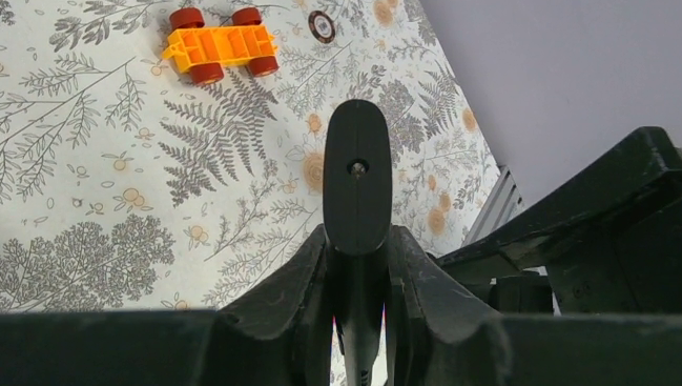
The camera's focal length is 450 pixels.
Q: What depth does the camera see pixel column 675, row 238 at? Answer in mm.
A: roughly 160 millimeters
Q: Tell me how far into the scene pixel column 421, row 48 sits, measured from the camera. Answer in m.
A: roughly 0.686 meters
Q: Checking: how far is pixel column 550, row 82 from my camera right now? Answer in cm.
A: roughly 69.3 centimeters
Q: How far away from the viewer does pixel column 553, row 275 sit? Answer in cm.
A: roughly 22.4 centimeters
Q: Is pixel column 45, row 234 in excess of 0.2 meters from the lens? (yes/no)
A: yes
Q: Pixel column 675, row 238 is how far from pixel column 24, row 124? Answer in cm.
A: roughly 37.9 centimeters
